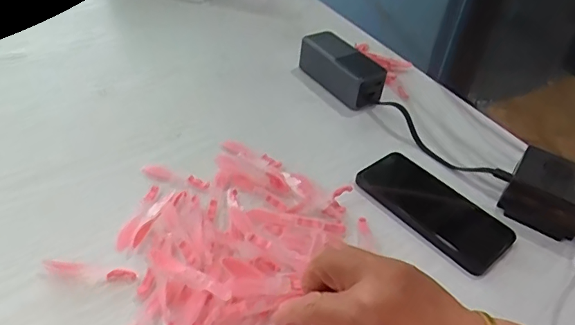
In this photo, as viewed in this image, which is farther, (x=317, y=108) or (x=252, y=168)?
(x=317, y=108)

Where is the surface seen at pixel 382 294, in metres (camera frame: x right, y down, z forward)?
(0.054, 0.075, 0.261)

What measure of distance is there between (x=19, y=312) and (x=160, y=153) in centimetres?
21.5

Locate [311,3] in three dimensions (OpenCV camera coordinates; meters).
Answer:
(0.045, -0.298, 0.866)

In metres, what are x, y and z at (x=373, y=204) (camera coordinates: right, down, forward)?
(0.091, 0.044, 0.485)

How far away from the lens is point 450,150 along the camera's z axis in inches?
27.92

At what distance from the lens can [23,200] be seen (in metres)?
0.464

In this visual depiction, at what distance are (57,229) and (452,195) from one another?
1.313 feet

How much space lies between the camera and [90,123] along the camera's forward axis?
551mm

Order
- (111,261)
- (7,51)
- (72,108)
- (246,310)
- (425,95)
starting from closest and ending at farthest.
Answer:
(246,310) → (111,261) → (72,108) → (7,51) → (425,95)

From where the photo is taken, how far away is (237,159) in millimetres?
508

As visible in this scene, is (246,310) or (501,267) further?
(501,267)

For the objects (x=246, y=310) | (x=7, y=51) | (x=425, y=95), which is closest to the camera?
(x=246, y=310)

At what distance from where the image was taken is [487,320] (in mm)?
279

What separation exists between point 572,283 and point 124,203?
0.435m

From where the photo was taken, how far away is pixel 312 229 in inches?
16.85

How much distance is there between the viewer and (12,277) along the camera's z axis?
1.275ft

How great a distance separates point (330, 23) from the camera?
79.5 centimetres

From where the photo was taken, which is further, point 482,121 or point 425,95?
point 425,95

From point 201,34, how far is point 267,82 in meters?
0.184

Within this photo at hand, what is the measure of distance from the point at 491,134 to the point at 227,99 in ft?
1.170

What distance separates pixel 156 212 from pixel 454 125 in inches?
17.78

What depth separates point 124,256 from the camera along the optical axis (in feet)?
1.329
